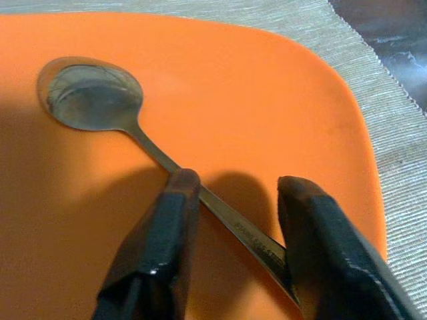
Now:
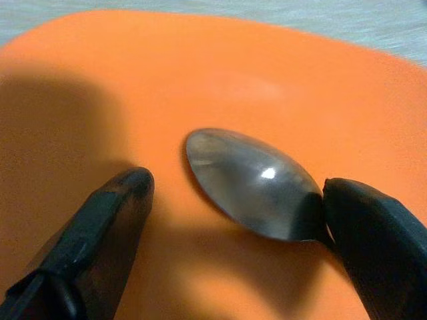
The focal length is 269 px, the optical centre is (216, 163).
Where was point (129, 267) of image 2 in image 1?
on the gripper
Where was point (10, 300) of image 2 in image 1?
on the gripper
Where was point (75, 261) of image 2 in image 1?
on the gripper
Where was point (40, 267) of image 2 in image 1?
on the gripper
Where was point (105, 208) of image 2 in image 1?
on the gripper
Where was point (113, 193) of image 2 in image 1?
on the gripper
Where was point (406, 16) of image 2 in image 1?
out of view
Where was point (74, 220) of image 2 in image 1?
on the gripper
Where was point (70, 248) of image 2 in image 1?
on the gripper
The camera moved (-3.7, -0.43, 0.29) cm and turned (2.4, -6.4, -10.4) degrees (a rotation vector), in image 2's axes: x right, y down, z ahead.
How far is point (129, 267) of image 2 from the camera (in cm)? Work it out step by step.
In image 1: it moves with the camera, so can't triangulate
Depth by eye ≈ 7.9 cm
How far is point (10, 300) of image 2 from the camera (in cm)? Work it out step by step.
In image 1: it moves with the camera, so can't triangulate
Depth by eye ≈ 5.2 cm
